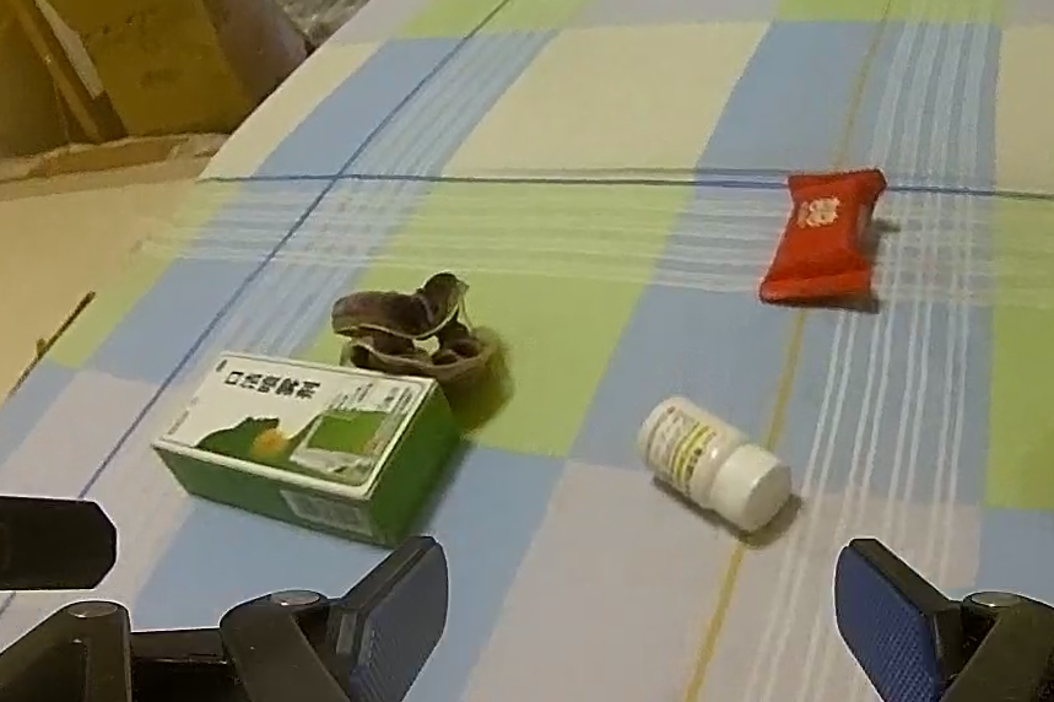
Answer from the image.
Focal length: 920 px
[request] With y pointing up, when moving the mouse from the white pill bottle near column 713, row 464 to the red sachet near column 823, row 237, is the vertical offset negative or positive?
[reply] positive
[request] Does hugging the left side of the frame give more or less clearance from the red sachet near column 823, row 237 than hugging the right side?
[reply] more
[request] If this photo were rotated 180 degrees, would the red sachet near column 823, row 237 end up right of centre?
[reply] no
